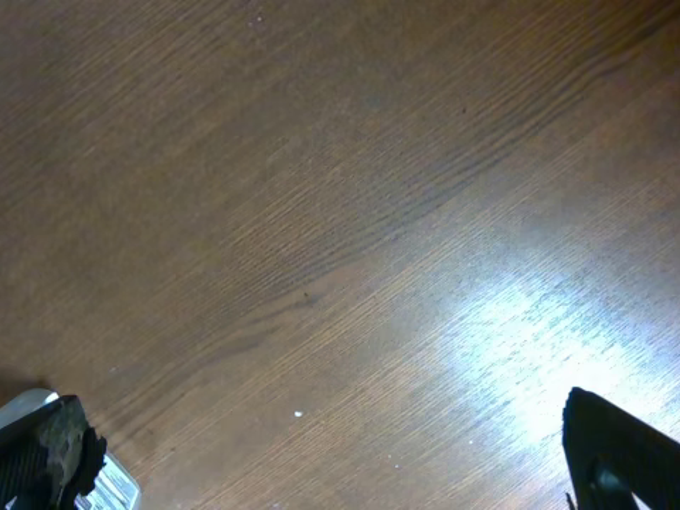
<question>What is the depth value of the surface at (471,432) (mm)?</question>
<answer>352 mm or so.</answer>
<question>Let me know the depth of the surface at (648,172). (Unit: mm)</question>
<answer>The surface at (648,172) sits about 348 mm away.</answer>
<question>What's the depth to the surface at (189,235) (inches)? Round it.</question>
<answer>Roughly 12 in.</answer>
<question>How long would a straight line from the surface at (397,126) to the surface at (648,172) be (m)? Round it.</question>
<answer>Just about 0.19 m.</answer>
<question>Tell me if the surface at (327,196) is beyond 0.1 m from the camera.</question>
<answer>yep</answer>
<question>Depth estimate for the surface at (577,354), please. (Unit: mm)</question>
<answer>Around 357 mm.</answer>
